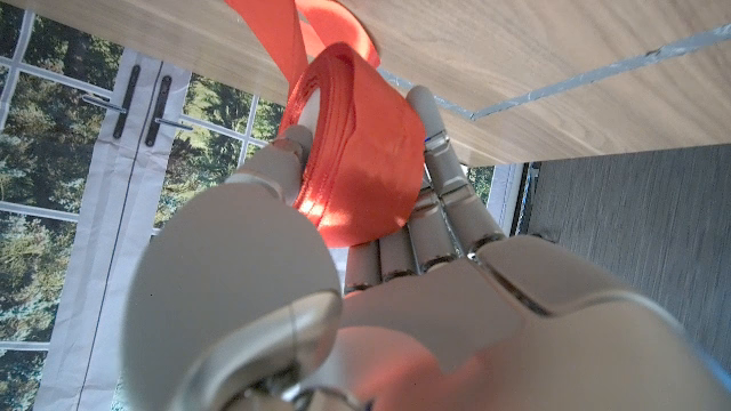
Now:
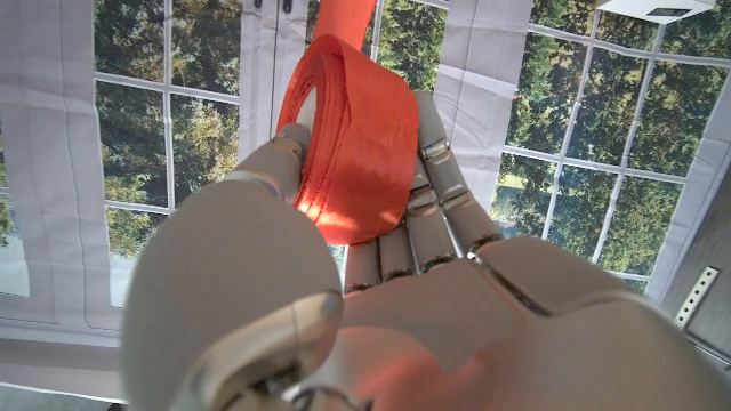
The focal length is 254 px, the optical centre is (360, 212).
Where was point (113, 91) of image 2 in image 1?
out of view
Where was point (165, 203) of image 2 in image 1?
out of view
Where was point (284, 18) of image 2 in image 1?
[145, 151]
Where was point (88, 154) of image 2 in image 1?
out of view
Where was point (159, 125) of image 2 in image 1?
out of view
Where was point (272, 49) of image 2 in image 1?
[127, 175]
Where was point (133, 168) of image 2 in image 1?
out of view
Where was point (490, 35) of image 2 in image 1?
hidden
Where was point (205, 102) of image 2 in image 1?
[29, 218]
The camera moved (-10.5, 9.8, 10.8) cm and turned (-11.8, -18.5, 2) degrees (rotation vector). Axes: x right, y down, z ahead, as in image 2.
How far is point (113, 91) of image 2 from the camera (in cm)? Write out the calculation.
Match in image 1: out of view, so can't triangulate
Depth ≈ 42.2 cm
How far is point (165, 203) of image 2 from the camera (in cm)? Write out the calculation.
Match in image 1: out of view, so can't triangulate
Depth ≈ 46.9 cm
